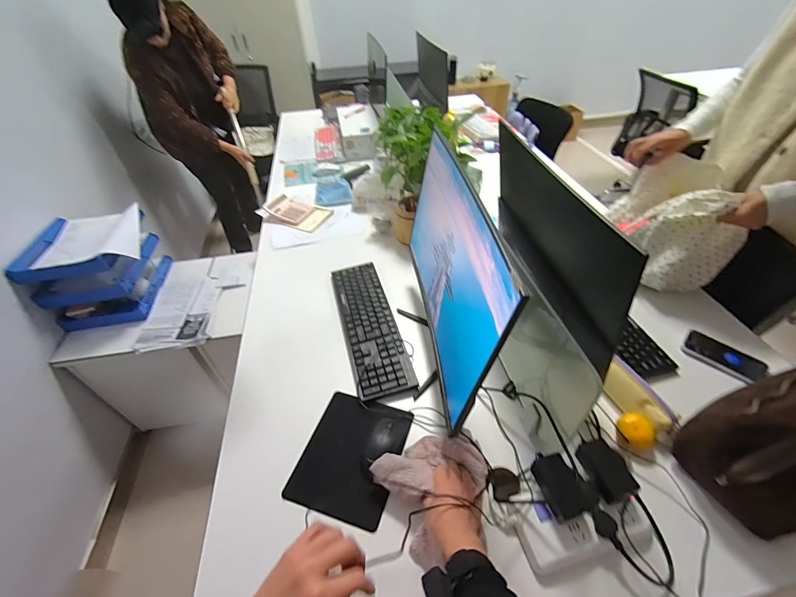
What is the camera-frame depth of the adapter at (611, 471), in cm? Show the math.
Edges: (589, 441), (626, 499)
Physical size across the view: about 11.2 cm
Apparent size = sqrt((626 - 589)^2 + (499 - 441)^2) = 69 px
Focal length: about 360 px
Depth = focal length * physical size / apparent size = 360 * 11.2 / 69 = 58.4 cm
